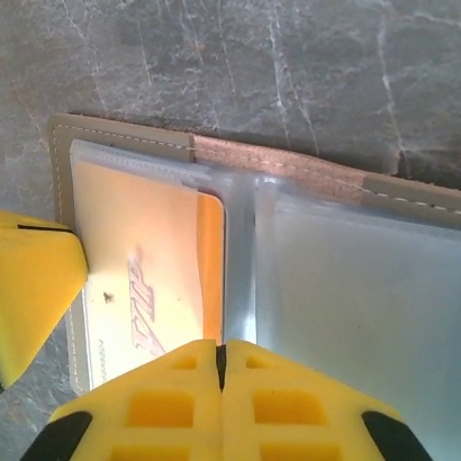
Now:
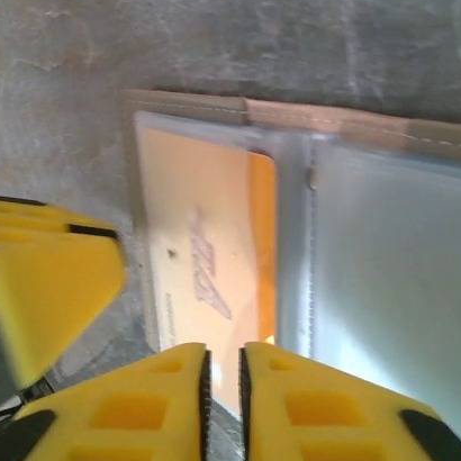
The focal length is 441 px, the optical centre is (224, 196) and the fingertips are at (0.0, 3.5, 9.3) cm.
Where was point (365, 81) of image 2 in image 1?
[292, 102]
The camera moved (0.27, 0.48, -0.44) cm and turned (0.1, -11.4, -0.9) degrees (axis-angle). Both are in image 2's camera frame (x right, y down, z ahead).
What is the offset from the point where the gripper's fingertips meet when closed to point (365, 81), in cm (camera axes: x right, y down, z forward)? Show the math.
Same point in image 1: (292, 102)
Lens distortion: small
With the camera's turn undone = (292, 102) rotated by (-0.1, 11.4, 0.9) degrees = (387, 100)
Shift in x = 387 - 365 = 22 px
Pixels from centre = 387 - 224 = 163 px
Depth = (focal length * move right - pixels from centre * move ahead) / shift = (441 * 0.27 - 163 * (-0.44)) / 22 = (119.07 - (-71.72)) / 22 = 190.79 / 22 = 8.7 cm
Right of the camera = (x - centre x) * depth / focal length = (365 - 224) * 8.7 / 441 = 2.8 cm
Down from the camera = (y - centre y) * depth / focal length = (81 - 196) * 8.7 / 441 = -2.3 cm
Offset = (right, down, depth) - fingertips = (2.8, -2.3, 8.7) - (0.0, 3.5, 9.3) = (2.8, -5.8, -0.6) cm
Between the fingers? no
